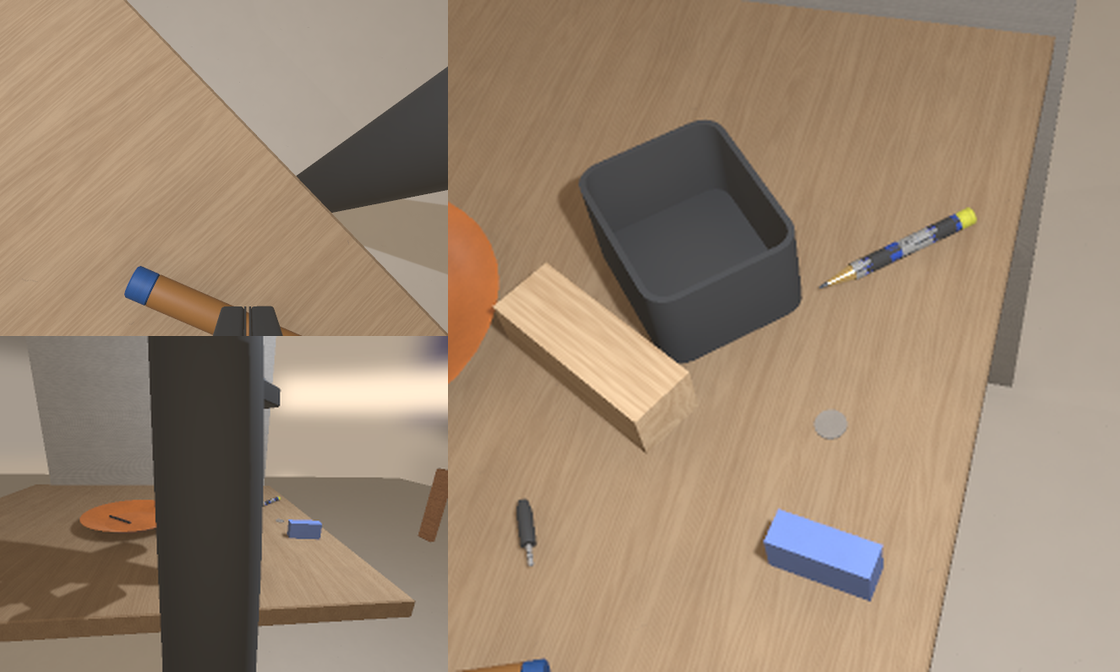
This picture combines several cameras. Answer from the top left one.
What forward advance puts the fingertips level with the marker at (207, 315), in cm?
6.7
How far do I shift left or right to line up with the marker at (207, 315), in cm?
2.1 to the left
